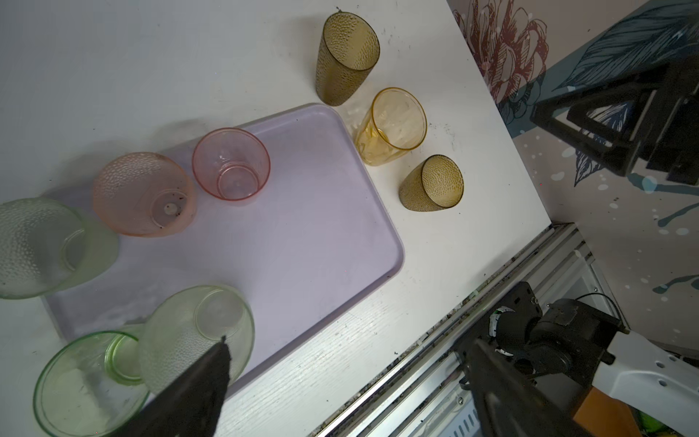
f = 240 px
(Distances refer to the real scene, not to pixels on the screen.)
Input: I'd like to know the distance between the spot at pixel (360, 78) and the spot at pixel (556, 288).
Output: 53.0 cm.
Input: I'd like to know the distance between the spot at pixel (537, 73) and the spot at pixel (625, 299).
Output: 48.7 cm.
Input: I'd like to know the distance between the spot at pixel (309, 175) and the spot at pixel (601, 48).
Output: 52.1 cm.
Input: What is the depth value of the spot at pixel (625, 299)?
Output: 52.6 cm.
Input: Give the depth of the spot at pixel (601, 48) relative to the camera.
Output: 40.7 cm.
Input: So how far away from us is the spot at pixel (309, 175) in this picture?
Output: 35.9 cm.
